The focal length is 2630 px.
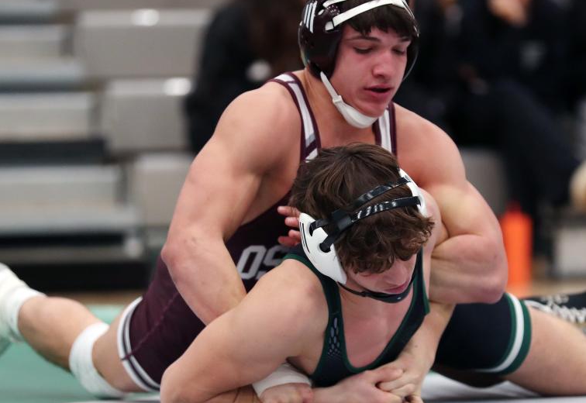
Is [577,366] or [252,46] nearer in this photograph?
[577,366]

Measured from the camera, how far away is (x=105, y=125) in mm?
11594

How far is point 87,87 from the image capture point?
1236 cm

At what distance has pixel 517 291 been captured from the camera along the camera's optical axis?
9969 millimetres

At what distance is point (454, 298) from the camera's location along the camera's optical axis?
16.8 feet

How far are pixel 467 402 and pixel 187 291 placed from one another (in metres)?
0.79

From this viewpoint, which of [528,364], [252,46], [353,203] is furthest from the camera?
[252,46]

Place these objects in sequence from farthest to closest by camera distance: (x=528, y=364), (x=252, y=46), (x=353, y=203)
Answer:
(x=252, y=46) → (x=528, y=364) → (x=353, y=203)

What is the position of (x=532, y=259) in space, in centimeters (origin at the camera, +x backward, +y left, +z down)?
(-1206, -110, 26)

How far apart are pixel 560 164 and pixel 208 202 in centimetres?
582

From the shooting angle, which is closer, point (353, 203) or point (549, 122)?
point (353, 203)

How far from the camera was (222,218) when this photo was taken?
4.97 m

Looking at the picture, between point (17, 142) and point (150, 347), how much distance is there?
6.04 m

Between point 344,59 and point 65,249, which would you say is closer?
point 344,59

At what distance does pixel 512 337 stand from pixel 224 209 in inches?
29.3

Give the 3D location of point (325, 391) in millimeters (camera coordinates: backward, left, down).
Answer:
(-4814, -60, 348)

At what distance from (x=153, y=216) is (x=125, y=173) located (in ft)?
2.21

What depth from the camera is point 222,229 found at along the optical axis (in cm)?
498

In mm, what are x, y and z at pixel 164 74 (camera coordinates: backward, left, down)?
(-12178, 593, -586)

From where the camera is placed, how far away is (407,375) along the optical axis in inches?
192

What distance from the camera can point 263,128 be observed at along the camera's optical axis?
4.99m

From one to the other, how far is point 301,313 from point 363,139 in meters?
0.76

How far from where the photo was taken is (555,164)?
1064 cm
